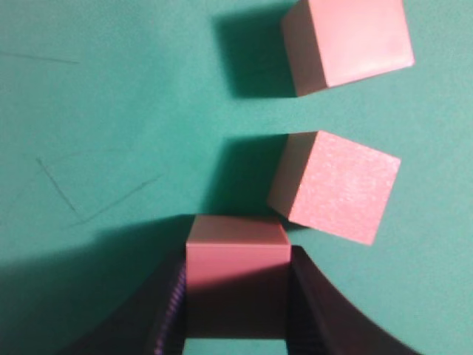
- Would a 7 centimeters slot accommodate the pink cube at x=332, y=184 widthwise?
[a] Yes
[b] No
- [a] Yes
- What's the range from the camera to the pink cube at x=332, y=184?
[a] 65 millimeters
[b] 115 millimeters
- [b] 115 millimeters
